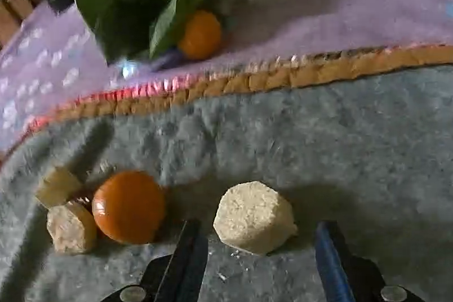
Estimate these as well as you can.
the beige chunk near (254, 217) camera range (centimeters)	13.0
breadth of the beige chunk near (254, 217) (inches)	1.4
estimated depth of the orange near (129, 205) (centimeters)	14.2
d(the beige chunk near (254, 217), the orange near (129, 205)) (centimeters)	5.6
